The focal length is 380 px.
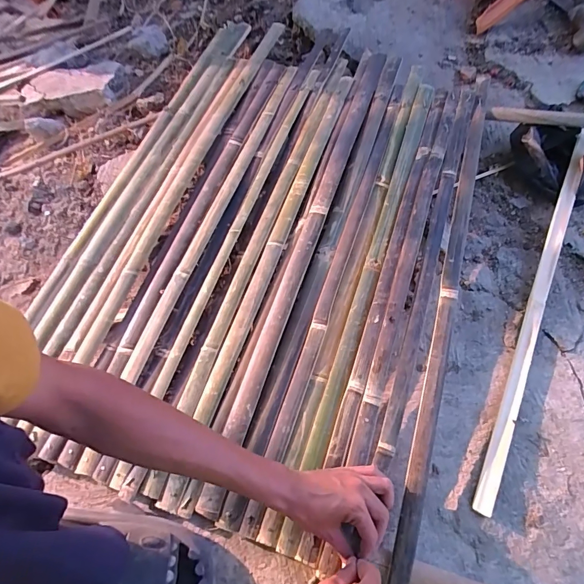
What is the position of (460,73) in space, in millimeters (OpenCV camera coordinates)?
(416, -531, 934)

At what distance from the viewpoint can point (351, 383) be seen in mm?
548

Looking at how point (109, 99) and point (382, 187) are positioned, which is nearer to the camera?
point (382, 187)

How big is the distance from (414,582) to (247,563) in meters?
0.225

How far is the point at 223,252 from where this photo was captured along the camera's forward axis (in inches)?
27.50

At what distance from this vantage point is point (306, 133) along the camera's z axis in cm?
81.2

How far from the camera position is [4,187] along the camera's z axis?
1004 mm

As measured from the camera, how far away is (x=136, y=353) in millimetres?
629

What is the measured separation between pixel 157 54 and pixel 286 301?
97.4 cm

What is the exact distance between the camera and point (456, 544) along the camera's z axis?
46.9 centimetres

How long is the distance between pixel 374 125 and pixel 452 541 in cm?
74.9

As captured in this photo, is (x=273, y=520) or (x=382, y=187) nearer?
(x=273, y=520)

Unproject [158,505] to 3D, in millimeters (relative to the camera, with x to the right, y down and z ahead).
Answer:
(-186, 302, 531)

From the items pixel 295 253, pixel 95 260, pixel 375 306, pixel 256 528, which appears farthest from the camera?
pixel 95 260

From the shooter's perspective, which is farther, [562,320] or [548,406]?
[562,320]

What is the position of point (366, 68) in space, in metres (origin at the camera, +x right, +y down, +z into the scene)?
(0.170, -0.492, 0.870)

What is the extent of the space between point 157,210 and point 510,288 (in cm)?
66.7

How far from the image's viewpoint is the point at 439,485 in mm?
508

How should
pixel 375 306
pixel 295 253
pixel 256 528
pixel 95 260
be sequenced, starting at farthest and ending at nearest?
pixel 95 260, pixel 295 253, pixel 375 306, pixel 256 528

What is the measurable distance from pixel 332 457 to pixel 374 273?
0.302m

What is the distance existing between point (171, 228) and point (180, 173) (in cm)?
10.7

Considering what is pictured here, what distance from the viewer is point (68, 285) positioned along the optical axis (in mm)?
709

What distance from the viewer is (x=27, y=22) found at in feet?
5.088
